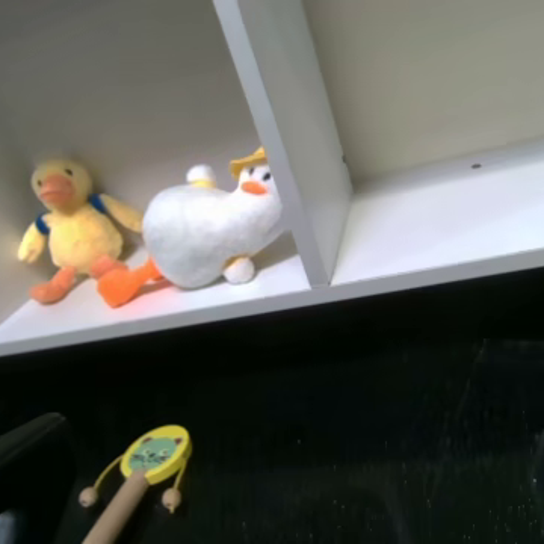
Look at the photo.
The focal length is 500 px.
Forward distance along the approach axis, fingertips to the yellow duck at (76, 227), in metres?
0.34

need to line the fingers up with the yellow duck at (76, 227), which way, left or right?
left

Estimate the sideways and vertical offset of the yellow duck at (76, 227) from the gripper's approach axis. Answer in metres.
left by 0.22, down by 0.10

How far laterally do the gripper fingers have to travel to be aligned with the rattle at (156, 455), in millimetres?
left by 110

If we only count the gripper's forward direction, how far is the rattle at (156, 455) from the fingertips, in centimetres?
17

